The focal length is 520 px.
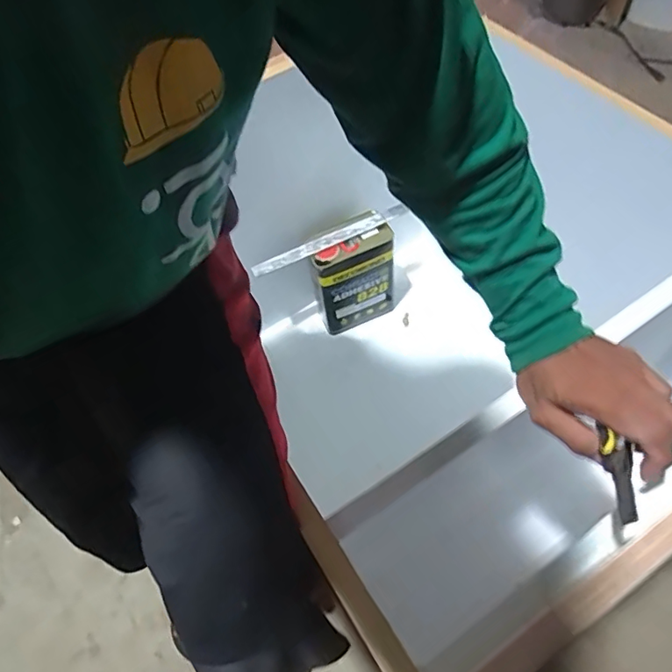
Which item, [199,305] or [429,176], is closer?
[429,176]

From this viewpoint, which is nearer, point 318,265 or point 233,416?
point 233,416

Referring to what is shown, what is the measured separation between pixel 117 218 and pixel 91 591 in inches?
43.86

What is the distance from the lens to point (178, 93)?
0.239 meters

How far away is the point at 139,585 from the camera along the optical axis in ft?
3.600

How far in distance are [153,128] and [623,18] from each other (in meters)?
2.412

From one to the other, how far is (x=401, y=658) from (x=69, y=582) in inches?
40.22

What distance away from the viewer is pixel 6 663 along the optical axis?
41.84 inches

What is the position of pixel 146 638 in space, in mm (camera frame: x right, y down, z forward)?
(-386, 614, 1055)

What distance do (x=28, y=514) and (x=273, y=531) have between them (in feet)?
3.650

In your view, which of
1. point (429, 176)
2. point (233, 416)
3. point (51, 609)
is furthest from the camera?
point (51, 609)

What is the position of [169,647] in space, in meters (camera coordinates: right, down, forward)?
(-0.333, 0.624, 1.039)

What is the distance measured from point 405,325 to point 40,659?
1043 millimetres

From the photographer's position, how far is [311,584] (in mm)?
406

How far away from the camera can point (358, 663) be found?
965mm

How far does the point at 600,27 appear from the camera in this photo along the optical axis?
6.840ft

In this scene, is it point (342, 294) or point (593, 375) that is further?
point (342, 294)

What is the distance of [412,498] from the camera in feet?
3.344

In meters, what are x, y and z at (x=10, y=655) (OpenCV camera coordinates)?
(-0.672, 0.660, 1.071)

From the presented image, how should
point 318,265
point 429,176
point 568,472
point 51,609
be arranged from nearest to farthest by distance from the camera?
point 429,176 → point 568,472 → point 318,265 → point 51,609

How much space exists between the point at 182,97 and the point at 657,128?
0.628 m

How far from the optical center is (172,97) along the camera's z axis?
239 mm

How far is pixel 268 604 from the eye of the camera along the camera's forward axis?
386 millimetres
